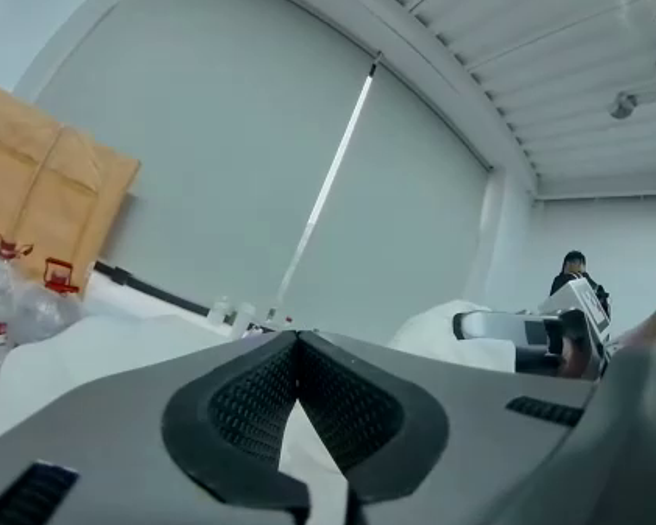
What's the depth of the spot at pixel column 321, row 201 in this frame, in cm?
It's roughly 153.3 centimetres from the lens.
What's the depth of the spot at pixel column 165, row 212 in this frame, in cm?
It's roughly 109.7 centimetres from the lens.
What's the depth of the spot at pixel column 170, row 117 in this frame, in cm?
It's roughly 100.3 centimetres from the lens.
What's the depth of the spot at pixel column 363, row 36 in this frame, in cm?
It's roughly 145.3 centimetres from the lens.
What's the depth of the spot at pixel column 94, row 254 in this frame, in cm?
It's roughly 75.5 centimetres from the lens.
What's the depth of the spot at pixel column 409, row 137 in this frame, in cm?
It's roughly 184.1 centimetres from the lens.
